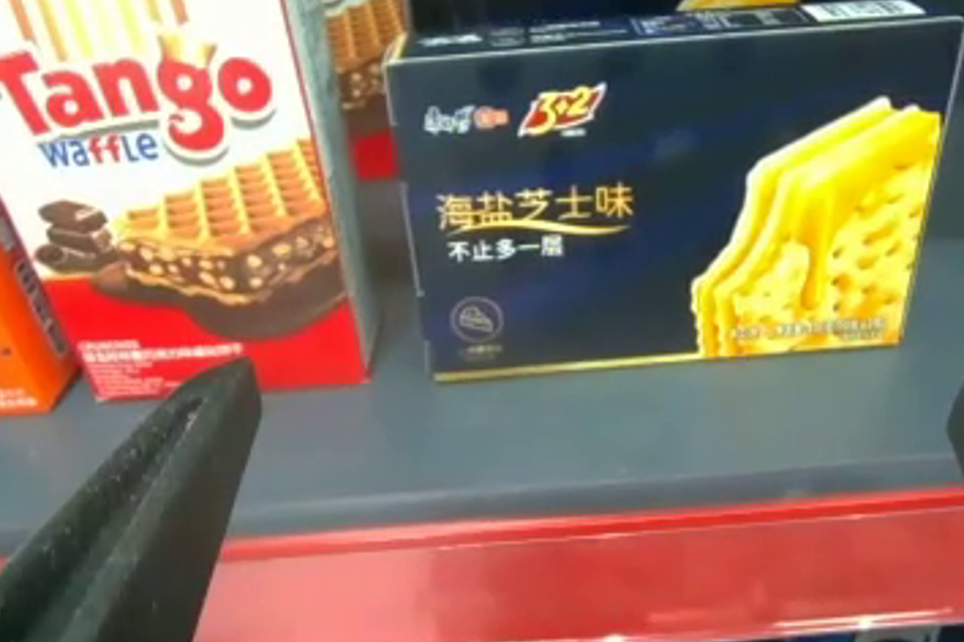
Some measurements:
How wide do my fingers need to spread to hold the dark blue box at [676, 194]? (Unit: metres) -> It measures about 0.097 metres.
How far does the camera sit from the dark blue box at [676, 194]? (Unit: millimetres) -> The dark blue box at [676, 194] sits about 249 millimetres away.
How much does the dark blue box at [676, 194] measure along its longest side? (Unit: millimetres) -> Looks like 149 millimetres.
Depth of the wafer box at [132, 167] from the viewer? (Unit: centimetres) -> 23.1 centimetres, roughly.
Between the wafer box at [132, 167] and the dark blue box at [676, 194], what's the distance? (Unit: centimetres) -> Straight line: 14.6 centimetres.
